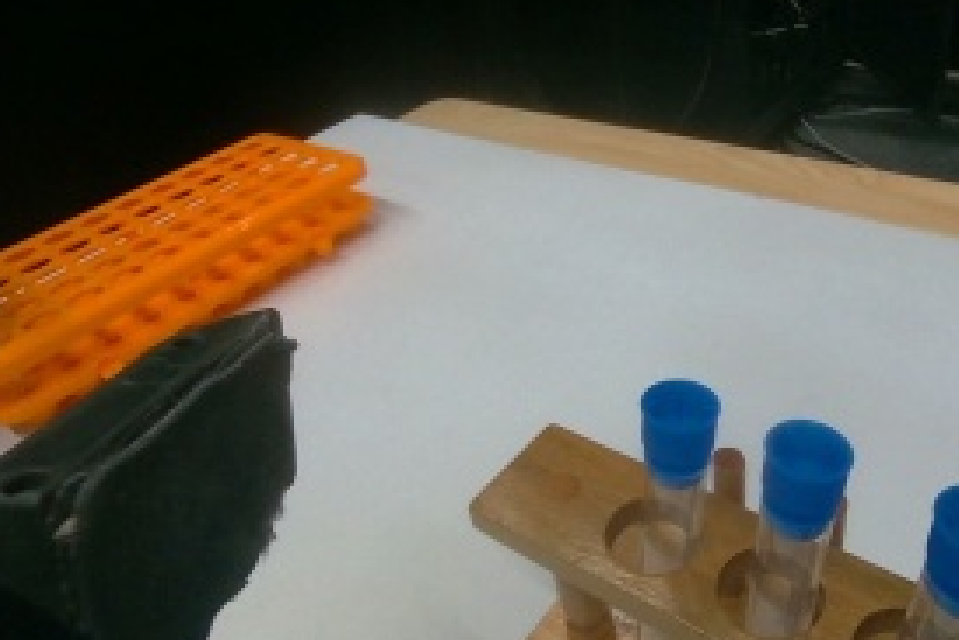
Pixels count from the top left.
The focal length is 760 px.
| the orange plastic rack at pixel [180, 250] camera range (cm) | 41.0 |
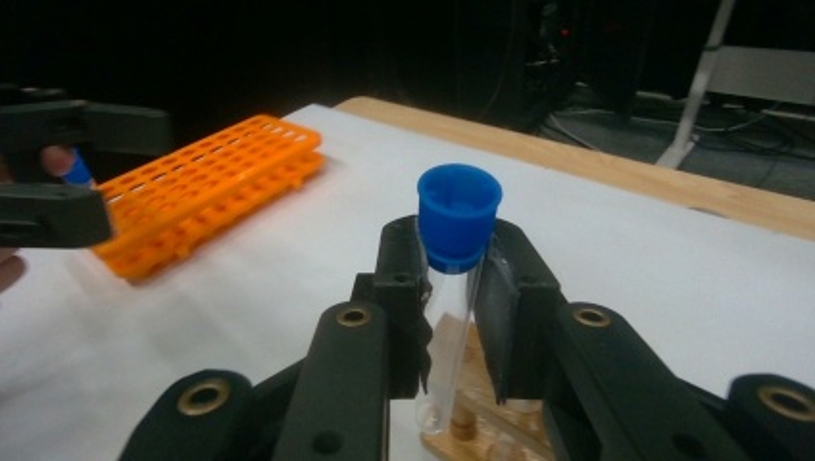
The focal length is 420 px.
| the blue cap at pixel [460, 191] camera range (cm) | 7.2 |
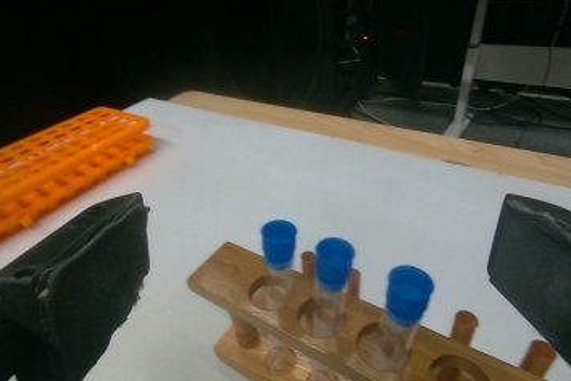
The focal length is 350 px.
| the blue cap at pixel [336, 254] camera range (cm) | 14.6 |
